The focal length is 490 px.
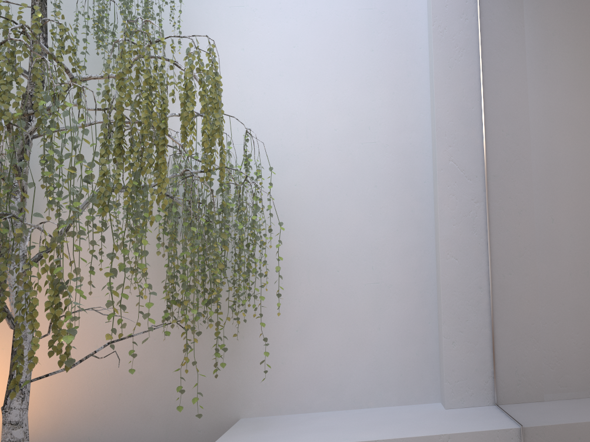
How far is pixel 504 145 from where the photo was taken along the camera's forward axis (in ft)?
7.79

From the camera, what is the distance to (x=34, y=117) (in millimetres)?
2773

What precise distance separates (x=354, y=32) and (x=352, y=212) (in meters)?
1.16

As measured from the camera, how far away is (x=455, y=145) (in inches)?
112

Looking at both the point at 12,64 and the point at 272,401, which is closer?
the point at 12,64

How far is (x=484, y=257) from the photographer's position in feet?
8.90

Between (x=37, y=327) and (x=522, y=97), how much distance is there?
6.47 feet

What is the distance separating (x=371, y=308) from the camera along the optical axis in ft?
9.68

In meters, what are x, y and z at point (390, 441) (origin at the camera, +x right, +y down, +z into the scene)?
(0.44, 1.01, 2.18)

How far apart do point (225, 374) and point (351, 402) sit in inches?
29.5

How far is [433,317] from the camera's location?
2.88 meters

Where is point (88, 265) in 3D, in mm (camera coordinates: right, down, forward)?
(-1129, 268, 3237)

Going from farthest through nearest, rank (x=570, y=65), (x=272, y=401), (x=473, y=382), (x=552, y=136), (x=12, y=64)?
(x=272, y=401), (x=473, y=382), (x=12, y=64), (x=552, y=136), (x=570, y=65)

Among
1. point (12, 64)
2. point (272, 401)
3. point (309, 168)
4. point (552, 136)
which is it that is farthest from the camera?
point (309, 168)

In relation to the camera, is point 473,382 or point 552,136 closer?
point 552,136

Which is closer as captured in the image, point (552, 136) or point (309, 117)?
point (552, 136)

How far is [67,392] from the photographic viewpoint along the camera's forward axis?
3136mm

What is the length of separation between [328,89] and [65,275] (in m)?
1.84

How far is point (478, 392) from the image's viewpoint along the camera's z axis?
2.60 metres

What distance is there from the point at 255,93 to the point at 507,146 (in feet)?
5.35

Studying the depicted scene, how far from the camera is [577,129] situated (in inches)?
58.3

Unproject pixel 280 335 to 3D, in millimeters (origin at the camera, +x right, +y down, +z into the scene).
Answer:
(-73, 674, 3008)

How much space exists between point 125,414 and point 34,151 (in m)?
1.61
